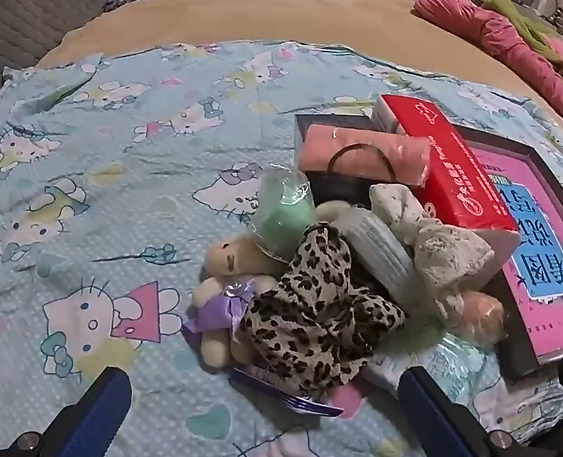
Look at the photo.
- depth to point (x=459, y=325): 20 cm
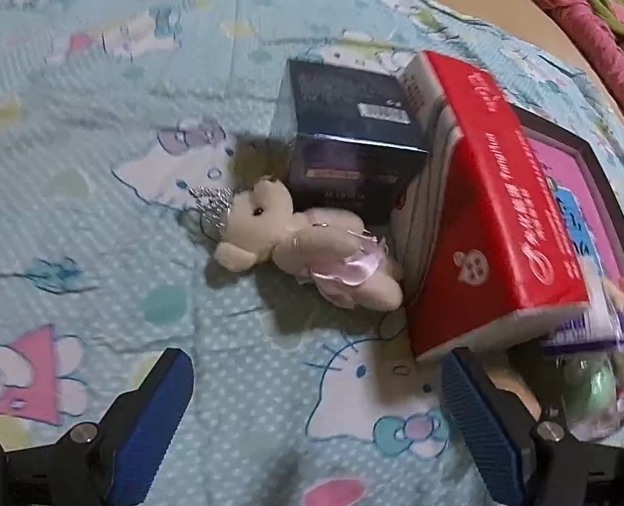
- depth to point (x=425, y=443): 19 cm
